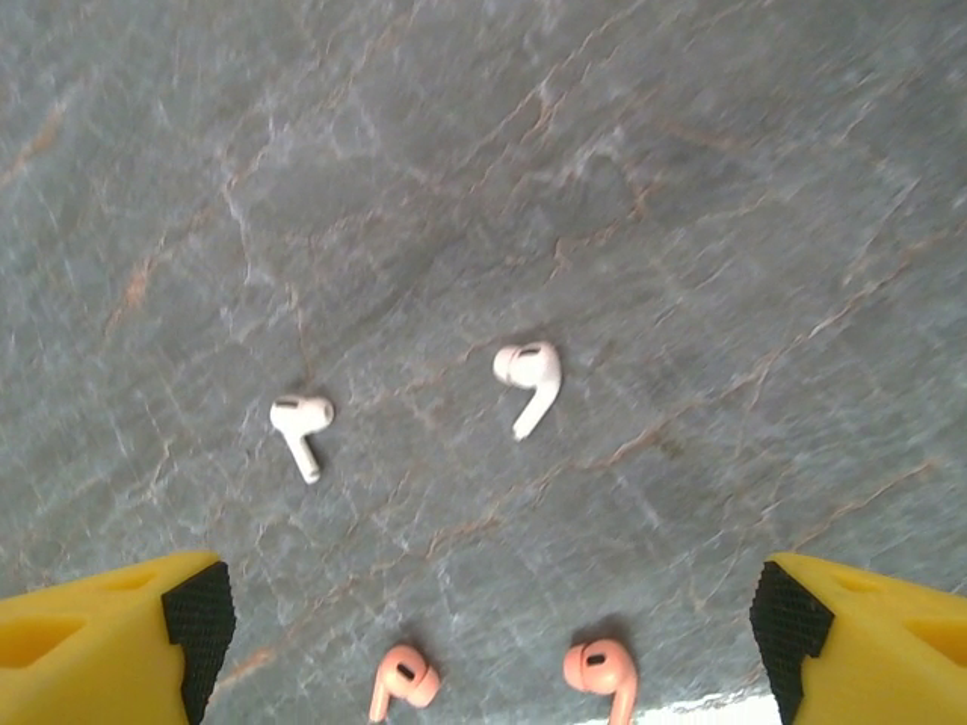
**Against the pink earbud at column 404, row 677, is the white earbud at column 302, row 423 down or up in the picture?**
Up

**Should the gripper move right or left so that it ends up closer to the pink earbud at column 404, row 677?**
Left

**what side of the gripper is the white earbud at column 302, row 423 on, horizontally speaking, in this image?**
Left

